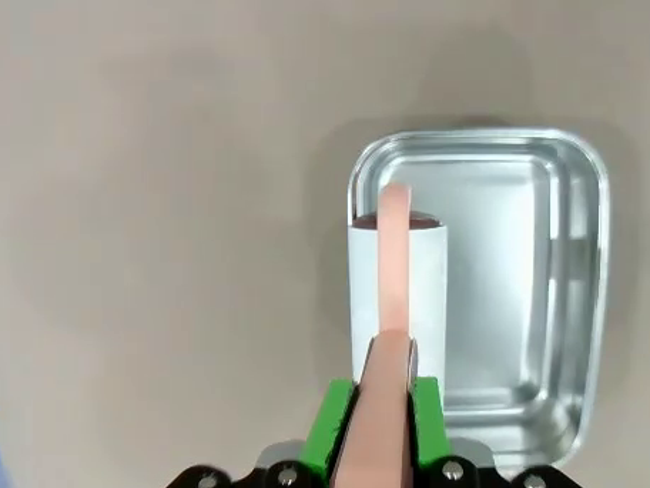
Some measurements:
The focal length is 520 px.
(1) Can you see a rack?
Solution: nope
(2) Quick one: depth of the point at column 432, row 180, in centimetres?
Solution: Roughly 29.1 cm from the viewpoint.
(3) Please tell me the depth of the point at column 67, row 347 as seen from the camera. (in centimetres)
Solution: The point at column 67, row 347 sits about 35.3 cm away.
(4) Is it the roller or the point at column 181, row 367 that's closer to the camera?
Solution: The roller is in front.
